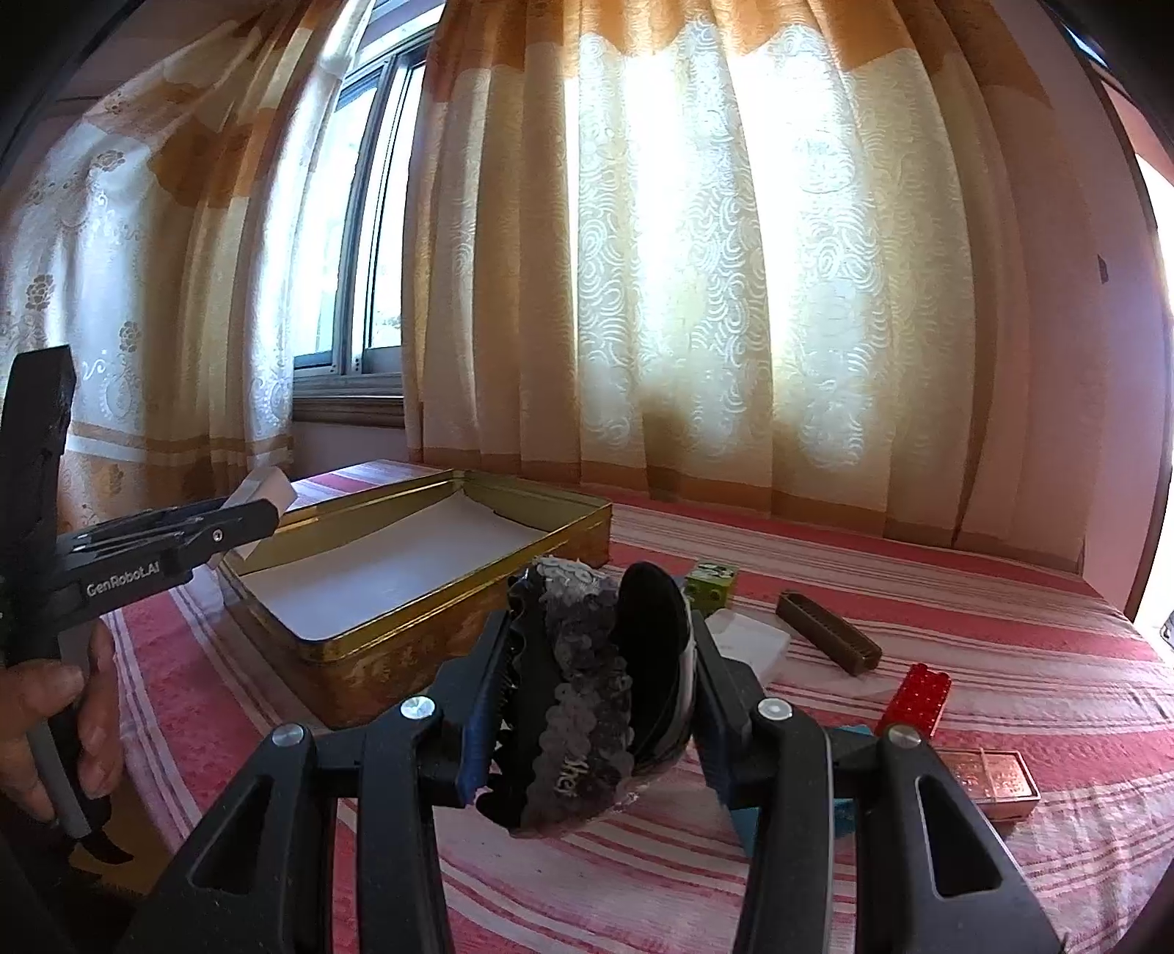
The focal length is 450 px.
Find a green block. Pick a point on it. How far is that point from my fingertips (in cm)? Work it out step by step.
Where the fingertips would meet: pixel (596, 629), depth ~ 12.9 cm
Green block: pixel (711, 581), depth ~ 29.4 cm
Ahead = object depth - fingertip depth = 29.4 - 12.9 = 16.5 cm
Right of the fingertips ~ 7.9 cm
Down from the fingertips ~ 1.5 cm
Distance = sqrt(ahead**2 + right**2 + down**2) = sqrt(16.5**2 + 7.9**2 + 1.5**2) = 18.4 cm
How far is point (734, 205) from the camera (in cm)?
41.5
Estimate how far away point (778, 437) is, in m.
0.51
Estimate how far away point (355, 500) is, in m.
0.37
